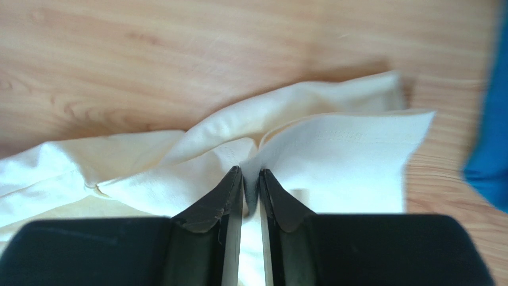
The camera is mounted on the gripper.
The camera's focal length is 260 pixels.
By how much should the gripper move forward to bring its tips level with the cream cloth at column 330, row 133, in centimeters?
2.0 cm.

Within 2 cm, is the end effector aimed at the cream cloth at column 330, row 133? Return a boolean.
false

